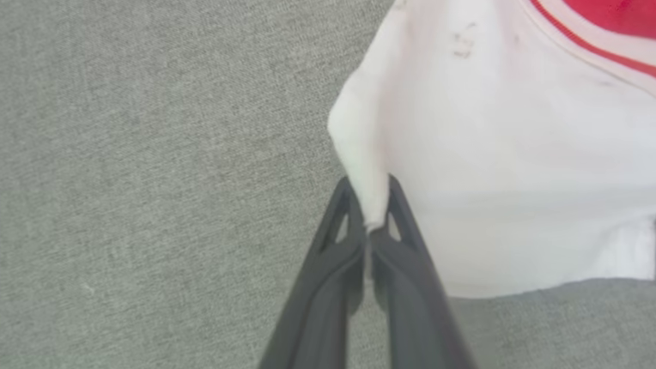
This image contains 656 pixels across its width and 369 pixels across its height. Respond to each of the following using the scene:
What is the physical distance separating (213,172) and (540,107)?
5.03 inches

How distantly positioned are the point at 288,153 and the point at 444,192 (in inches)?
2.47

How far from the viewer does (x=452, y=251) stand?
0.149m

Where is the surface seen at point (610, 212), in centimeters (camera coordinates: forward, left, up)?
(13.9, -10.1, -1.0)

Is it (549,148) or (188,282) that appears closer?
(549,148)

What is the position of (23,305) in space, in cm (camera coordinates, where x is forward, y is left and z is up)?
(19.2, 12.7, -5.1)

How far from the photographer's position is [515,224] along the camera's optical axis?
0.144 meters

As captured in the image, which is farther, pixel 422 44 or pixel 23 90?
pixel 23 90

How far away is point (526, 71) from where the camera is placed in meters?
0.143

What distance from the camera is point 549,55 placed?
142 mm

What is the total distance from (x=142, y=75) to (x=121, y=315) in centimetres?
9.9

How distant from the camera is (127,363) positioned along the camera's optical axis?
7.03 inches

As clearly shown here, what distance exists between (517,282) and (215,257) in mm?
115

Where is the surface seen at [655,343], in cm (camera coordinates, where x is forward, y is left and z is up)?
(13.7, -11.6, -5.7)

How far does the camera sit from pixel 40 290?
0.190m

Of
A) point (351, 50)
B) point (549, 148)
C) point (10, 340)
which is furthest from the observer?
point (10, 340)

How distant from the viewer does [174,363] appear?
0.174m

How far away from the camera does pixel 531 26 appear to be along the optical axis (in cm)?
14.4

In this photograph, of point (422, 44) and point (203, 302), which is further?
point (203, 302)

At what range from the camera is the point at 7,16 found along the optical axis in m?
0.207

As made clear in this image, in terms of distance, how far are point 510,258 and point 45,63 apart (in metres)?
0.216

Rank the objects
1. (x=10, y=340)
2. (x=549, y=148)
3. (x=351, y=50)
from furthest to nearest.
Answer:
(x=10, y=340), (x=351, y=50), (x=549, y=148)

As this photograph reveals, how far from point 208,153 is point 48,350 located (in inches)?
4.13
